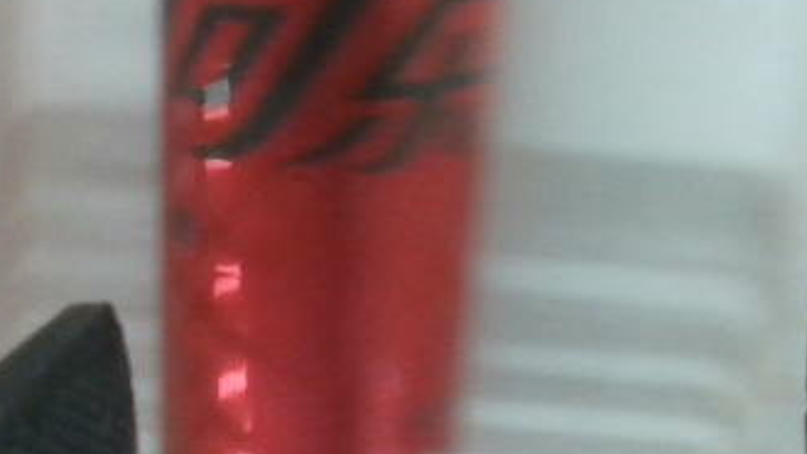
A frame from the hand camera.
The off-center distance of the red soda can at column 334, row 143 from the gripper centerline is 0.021 m to the left.
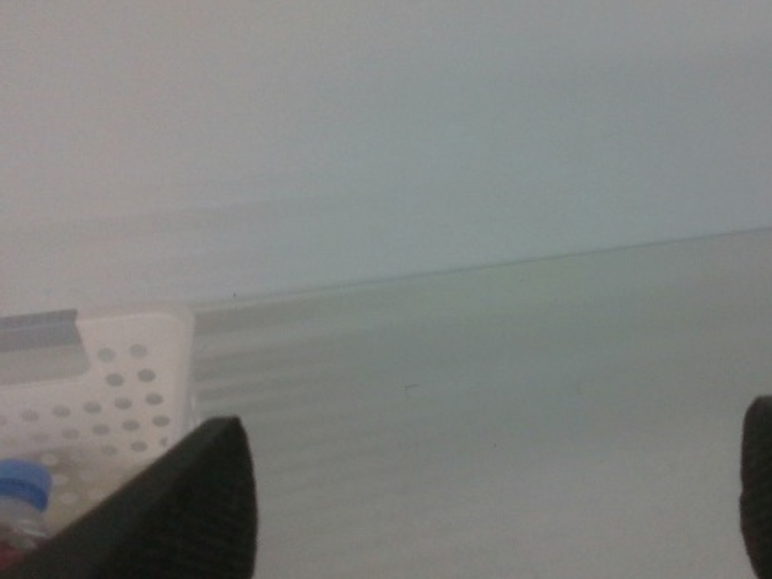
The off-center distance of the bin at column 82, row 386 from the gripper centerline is 0.203 m to the left.
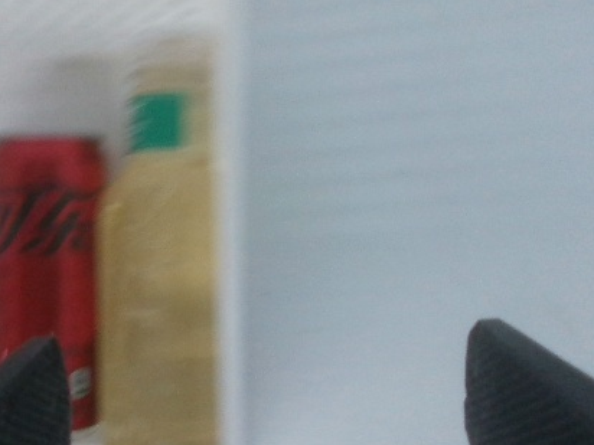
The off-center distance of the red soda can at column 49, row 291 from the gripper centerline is 0.097 m to the left.
